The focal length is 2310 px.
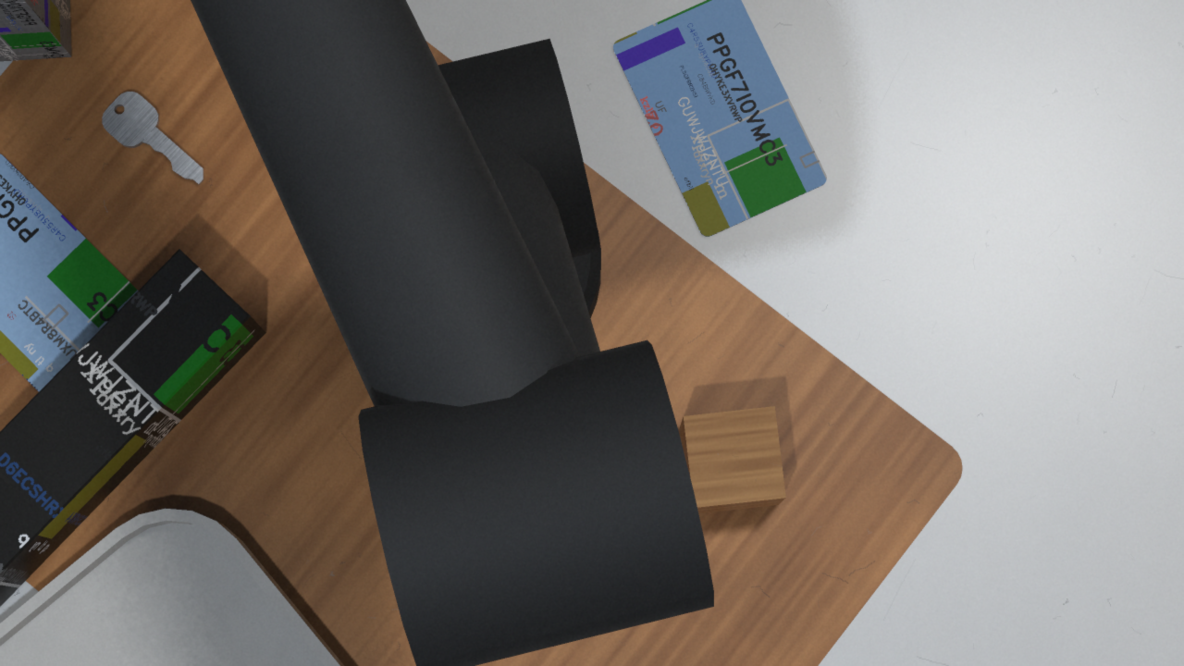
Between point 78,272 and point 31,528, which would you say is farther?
point 78,272

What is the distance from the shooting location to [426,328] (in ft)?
1.86

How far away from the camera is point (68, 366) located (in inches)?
33.31

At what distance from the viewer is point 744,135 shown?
2.958 ft

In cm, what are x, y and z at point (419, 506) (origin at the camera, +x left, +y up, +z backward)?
(4.1, -4.1, -54.4)

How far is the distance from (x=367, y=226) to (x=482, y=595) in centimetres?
9.9

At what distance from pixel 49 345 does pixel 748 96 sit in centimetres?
28.7

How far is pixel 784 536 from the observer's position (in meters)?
0.88

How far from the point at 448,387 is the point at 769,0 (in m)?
0.39

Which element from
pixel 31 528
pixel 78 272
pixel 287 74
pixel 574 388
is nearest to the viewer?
pixel 574 388

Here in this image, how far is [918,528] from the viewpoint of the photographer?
879mm

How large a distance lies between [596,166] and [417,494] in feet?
1.22

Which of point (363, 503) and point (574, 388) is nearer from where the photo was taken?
point (574, 388)

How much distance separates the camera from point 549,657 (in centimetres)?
87.2

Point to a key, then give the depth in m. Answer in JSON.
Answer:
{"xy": [146, 131], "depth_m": 0.899}

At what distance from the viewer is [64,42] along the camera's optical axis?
2.933 feet

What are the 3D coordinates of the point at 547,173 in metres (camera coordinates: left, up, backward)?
(0.013, 0.047, -0.688)

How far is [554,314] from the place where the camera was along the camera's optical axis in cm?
58.7
